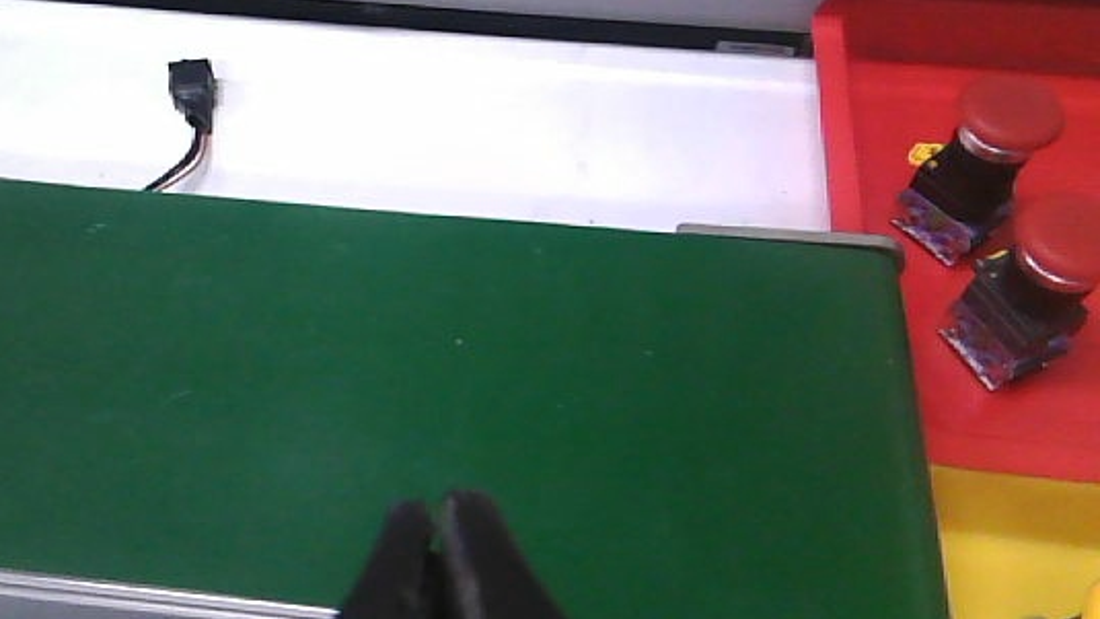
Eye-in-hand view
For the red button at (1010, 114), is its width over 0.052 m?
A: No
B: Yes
A

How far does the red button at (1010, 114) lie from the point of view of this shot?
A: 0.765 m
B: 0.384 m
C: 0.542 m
B

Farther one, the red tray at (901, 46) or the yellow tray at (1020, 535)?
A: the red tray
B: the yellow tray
A

